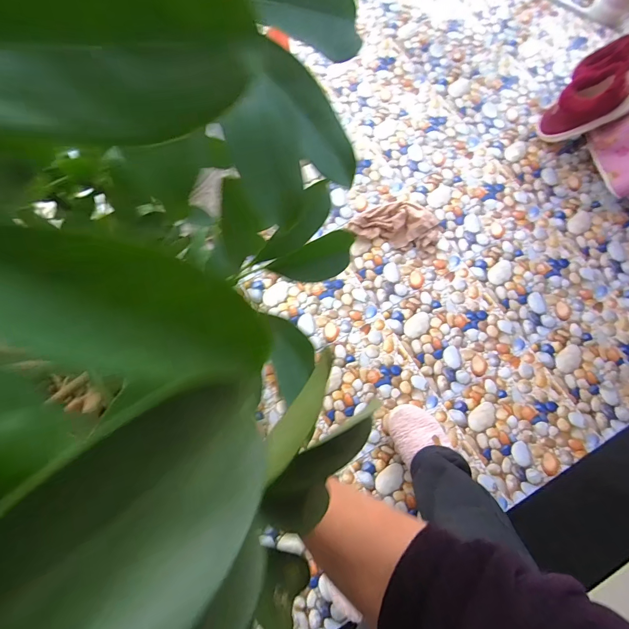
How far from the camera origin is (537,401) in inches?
37.99

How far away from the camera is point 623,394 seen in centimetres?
96.2

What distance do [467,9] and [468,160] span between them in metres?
0.64

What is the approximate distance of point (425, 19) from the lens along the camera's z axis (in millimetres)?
1289

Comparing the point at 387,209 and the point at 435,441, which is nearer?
the point at 435,441

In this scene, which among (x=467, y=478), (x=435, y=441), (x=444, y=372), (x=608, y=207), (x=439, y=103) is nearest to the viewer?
(x=467, y=478)

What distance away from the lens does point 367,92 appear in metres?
1.22

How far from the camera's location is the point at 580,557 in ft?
3.40

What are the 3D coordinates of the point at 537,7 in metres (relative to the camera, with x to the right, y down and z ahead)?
(0.808, -1.112, 1.300)

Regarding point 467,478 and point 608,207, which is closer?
point 467,478

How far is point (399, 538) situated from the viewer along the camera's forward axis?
25.1cm

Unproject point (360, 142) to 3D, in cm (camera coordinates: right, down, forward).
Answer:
(15.0, -55.8, 116.5)

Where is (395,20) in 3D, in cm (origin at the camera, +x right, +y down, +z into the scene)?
(29.2, -106.0, 129.2)

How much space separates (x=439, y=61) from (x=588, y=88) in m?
0.48

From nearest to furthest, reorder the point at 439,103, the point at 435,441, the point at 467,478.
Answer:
the point at 467,478
the point at 435,441
the point at 439,103

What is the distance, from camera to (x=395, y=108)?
119.3 cm

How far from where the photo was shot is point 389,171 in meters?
1.14

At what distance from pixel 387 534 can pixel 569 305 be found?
1.04 metres

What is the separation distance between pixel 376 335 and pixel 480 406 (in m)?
0.33

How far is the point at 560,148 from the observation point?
113.0 cm

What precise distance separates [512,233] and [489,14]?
0.84 metres

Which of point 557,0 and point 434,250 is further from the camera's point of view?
point 557,0

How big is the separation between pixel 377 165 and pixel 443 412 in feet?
2.55
